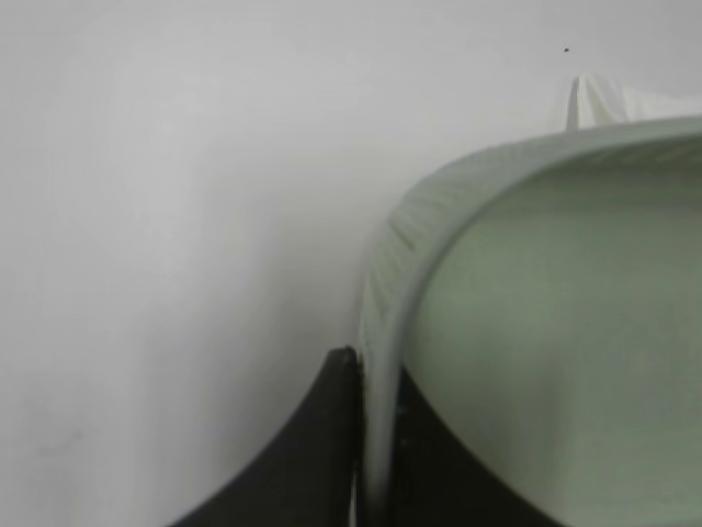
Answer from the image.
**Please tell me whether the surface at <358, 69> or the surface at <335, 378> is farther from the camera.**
The surface at <358, 69>

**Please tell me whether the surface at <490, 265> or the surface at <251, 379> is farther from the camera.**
The surface at <251, 379>

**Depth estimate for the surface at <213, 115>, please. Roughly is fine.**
About 20cm

